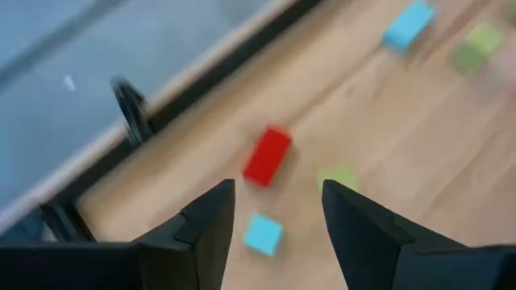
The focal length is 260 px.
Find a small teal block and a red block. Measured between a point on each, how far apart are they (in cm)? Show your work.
Small teal block: pixel (264, 234), depth ≈ 24.4 cm
Red block: pixel (268, 157), depth ≈ 26.1 cm
Gap in the image plane ≈ 7.1 cm
Depth gap = 26.1 - 24.4 = 1.7 cm
Total distance = sqrt(gap in the image plane^2 + depth gap^2) = sqrt(7.1^2 + 1.7^2) = 7.3 cm
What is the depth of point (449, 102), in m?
0.275
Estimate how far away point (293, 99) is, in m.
0.289
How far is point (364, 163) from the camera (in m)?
0.265
